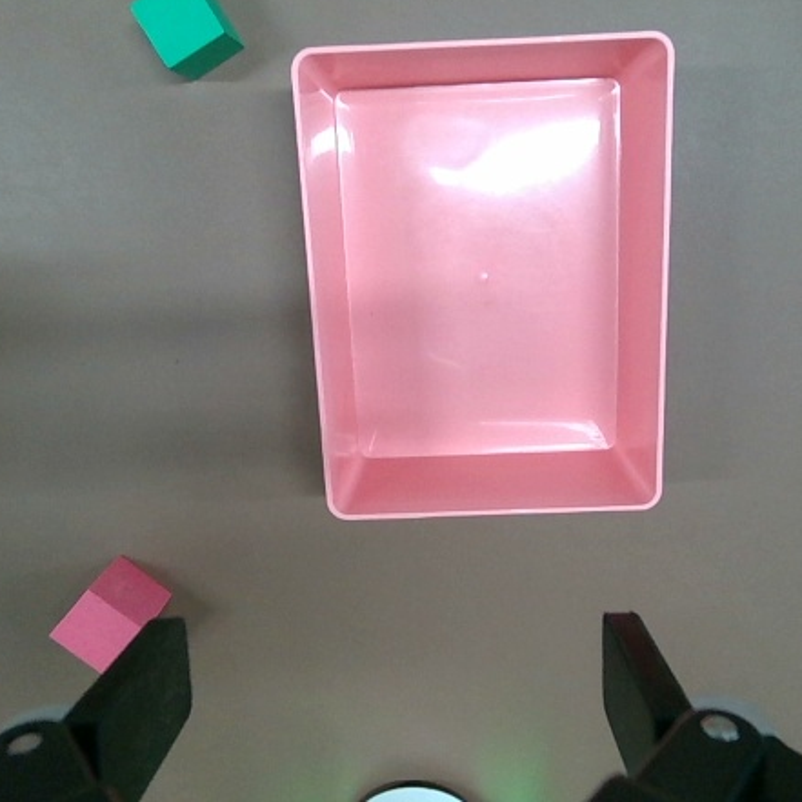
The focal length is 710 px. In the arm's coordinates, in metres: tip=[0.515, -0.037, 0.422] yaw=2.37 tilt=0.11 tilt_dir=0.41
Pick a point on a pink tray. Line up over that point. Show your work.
Pink tray: pixel (486, 46)
Going straight down, the gripper lands at: (445, 328)
Gap right in the image ≈ 0.030 m
Gap up in the image ≈ 0.196 m
Image right, in the arm's axes = (cos(yaw), sin(yaw)) = (cos(2.37), sin(2.37)) = (-0.717, 0.697)
Image up, in the arm's axes = (-sin(yaw), cos(yaw)) = (-0.697, -0.717)
Move = gap right * image right + gap up * image up = 0.030 * (-0.717, 0.697) + 0.196 * (-0.697, -0.717) = (-0.158, -0.120) m
New position = tip + move = (0.515, -0.037) + (-0.158, -0.120) = (0.357, -0.157) m
Distance to move = sqrt((-0.158)^2 + (-0.120)^2) = 0.198 m
Lined up already (within 0.02 m)? 0.198 >= 0.02, so no
